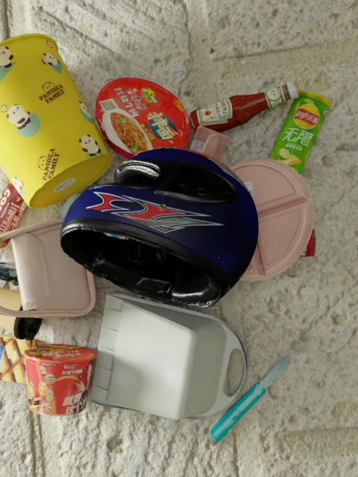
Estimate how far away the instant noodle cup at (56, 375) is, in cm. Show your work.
Edge pixels: (24, 379), (90, 379)
Physical size ≈ 12.4 cm
Size in pixels = 90 − 24 = 66 px
Focal length ≈ 610 px
Depth = focal length × physical size ÷ size in pixels = 610 × 12.4 ÷ 66 = 114.6 cm
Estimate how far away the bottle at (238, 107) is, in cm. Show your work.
Edge pixels: (192, 127), (296, 88)
Physical size ≈ 21.3 cm
Size in pixels = √((296 − 192)² + (127 − 88)²) = 111 px
Depth = focal length × physical size ÷ size in pixels = 610 × 21.3 ÷ 111 = 117.1 cm
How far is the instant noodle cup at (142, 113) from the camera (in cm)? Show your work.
Edge pixels: (95, 118), (189, 118)
Physical size ≈ 18.2 cm
Size in pixels = 189 − 95 = 94 px
Depth = focal length × physical size ÷ size in pixels = 610 × 18.2 ÷ 94 = 118.1 cm
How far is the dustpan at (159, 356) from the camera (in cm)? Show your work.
Edge pixels: (97, 347), (246, 376)
Physical size ≈ 29.0 cm
Size in pixels = √((246 − 97)² + (376 − 347)²) = 152 px
Depth = focal length × physical size ÷ size in pixels = 610 × 29.0 ÷ 152 = 116.4 cm
